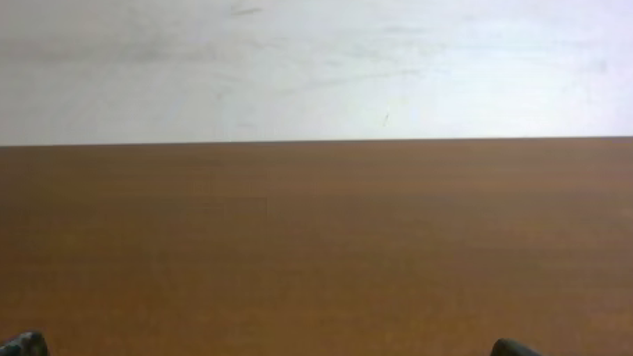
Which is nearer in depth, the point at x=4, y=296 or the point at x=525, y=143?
point at x=4, y=296
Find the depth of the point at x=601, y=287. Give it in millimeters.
376
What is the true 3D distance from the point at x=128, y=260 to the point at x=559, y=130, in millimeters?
581
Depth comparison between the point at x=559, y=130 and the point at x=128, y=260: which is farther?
point at x=559, y=130
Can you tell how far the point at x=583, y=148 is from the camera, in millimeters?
623
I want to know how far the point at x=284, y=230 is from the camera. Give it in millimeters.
437
